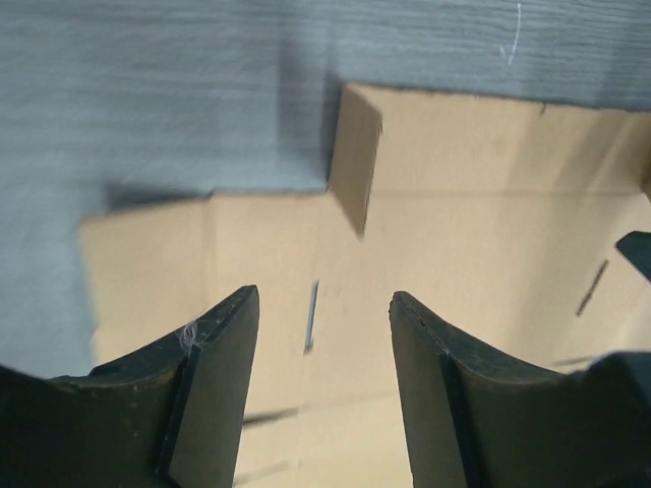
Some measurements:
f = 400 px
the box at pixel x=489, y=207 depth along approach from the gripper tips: 10.7 cm.
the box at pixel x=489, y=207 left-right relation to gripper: Right.
